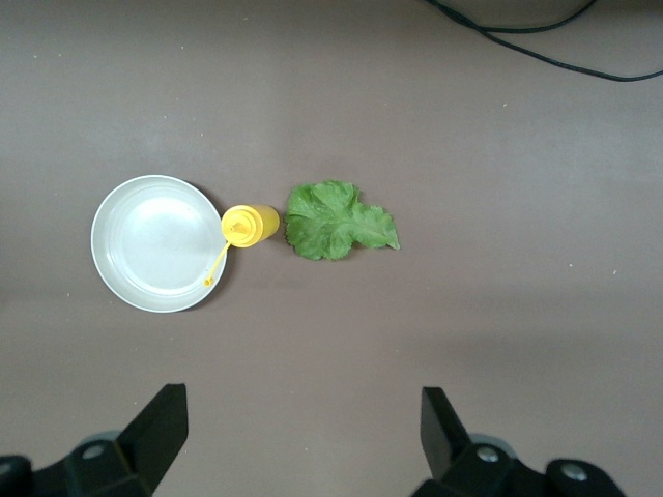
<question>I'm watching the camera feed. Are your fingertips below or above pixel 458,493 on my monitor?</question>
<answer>Above.</answer>
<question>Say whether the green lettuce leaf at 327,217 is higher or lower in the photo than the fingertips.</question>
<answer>Higher.</answer>
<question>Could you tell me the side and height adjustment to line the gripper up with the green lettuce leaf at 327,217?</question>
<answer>Right 0.6 centimetres, up 5.8 centimetres.</answer>
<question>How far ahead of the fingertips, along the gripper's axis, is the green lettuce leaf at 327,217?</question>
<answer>About 40.8 centimetres.</answer>
